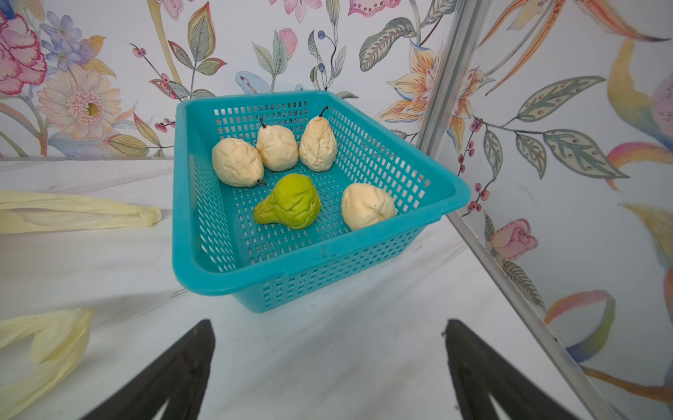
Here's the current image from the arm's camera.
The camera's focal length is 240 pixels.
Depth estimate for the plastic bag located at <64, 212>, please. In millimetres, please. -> 311 mm
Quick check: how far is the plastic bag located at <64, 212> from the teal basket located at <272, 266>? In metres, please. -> 0.354 m
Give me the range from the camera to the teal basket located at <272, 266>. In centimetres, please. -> 15.0 cm
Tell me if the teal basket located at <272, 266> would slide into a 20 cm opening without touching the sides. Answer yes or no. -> no
